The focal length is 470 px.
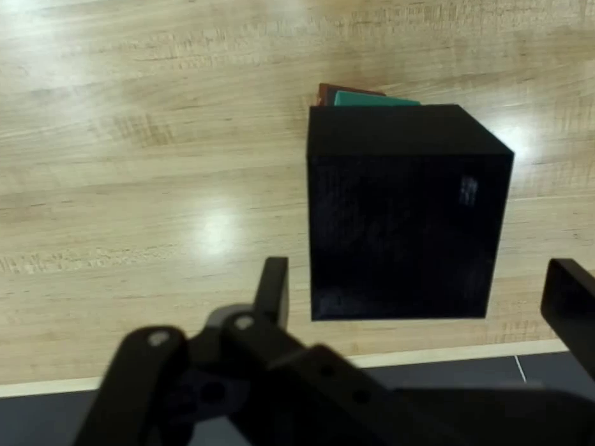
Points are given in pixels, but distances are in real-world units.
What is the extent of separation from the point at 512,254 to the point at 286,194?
0.20 m

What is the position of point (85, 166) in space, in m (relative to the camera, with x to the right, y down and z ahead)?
(-0.169, -0.045, 0.390)

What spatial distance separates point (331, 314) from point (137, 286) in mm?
317

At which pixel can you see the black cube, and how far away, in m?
(399, 236), 0.151 m

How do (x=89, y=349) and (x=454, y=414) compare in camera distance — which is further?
(x=89, y=349)

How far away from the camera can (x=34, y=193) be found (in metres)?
0.41

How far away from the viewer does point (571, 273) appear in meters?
0.14

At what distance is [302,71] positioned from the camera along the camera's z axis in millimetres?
339

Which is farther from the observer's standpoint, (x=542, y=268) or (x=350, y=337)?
(x=350, y=337)

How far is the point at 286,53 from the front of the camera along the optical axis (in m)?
0.33

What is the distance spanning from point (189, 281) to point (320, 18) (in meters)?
0.25

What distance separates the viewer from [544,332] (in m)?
0.43

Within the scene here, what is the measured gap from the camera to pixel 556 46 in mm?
315

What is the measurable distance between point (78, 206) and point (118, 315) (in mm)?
116

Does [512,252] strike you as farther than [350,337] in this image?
No

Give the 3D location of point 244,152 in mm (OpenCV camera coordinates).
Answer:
(-41, -55, 371)

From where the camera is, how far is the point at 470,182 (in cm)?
13.9

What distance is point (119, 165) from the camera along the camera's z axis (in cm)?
38.6
